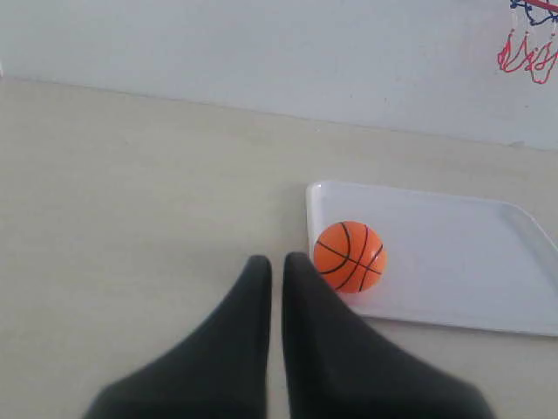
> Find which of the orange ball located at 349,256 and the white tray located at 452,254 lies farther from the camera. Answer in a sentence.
The white tray sits farther back.
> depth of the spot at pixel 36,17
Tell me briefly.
0.622 m.
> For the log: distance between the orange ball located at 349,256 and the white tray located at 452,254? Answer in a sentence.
That's roughly 0.158 m.
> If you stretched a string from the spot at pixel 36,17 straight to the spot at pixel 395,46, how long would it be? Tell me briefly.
Close to 0.516 m.
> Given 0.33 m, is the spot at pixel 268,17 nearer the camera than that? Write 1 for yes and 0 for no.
0
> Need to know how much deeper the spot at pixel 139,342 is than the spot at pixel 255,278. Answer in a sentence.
The spot at pixel 139,342 sits 0.212 m further back.
